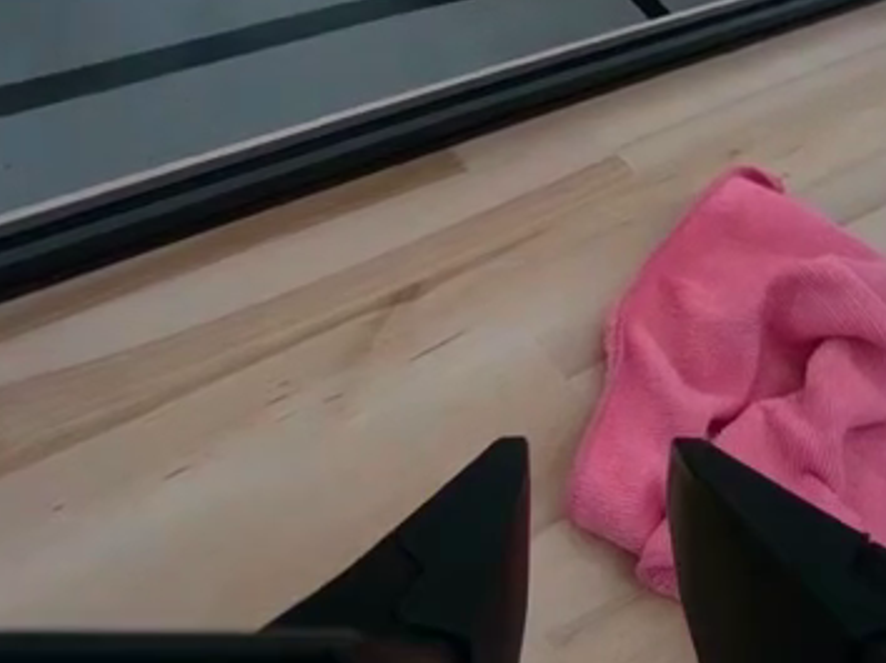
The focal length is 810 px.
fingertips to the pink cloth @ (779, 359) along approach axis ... 23.0 cm
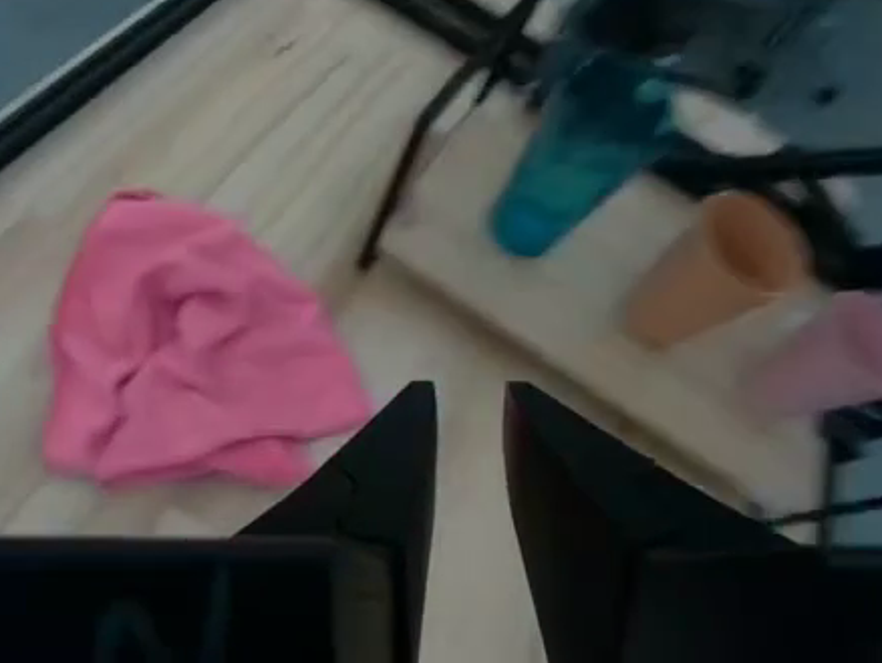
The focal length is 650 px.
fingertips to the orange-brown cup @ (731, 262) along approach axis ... 36.5 cm
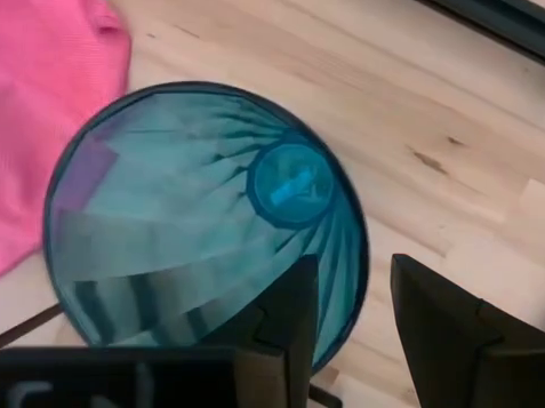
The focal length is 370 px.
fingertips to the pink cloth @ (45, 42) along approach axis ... 17.4 cm
